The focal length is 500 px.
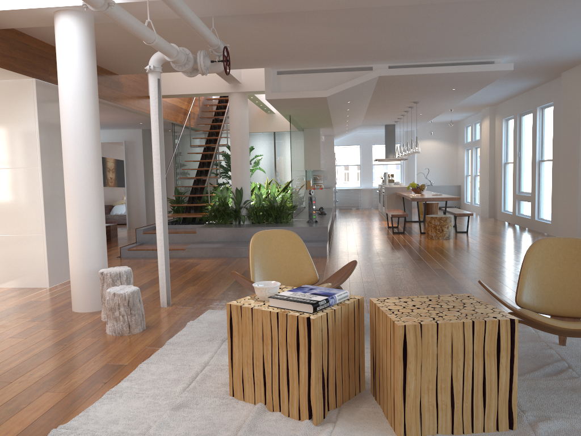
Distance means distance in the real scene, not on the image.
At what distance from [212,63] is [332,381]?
11.6ft

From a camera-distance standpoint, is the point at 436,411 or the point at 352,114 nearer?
the point at 436,411

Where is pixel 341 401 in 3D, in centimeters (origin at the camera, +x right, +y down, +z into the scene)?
(26, 92, 254)

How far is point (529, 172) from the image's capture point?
399 inches

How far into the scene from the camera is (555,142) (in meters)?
8.70

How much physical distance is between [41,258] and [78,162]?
1753 mm

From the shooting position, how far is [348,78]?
7.20 metres

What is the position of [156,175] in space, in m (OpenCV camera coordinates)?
(-1.19, -0.38, 4.49)

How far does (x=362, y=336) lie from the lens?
8.87ft

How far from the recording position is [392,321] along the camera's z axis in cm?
225

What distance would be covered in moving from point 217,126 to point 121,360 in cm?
831

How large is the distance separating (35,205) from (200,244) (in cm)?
268

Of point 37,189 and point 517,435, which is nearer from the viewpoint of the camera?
point 517,435

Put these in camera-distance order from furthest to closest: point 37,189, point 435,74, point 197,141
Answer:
point 197,141, point 435,74, point 37,189

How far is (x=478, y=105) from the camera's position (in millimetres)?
11858

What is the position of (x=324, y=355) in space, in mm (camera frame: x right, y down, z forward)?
(160, 654, 2391)

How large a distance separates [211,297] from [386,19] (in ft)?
10.7

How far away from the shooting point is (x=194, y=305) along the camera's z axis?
4657mm

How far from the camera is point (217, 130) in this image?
35.4 ft

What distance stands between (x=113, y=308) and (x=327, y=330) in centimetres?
206

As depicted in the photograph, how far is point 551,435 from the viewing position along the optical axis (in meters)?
2.22

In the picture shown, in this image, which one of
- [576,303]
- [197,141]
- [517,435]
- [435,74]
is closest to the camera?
[517,435]

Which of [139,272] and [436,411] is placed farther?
[139,272]
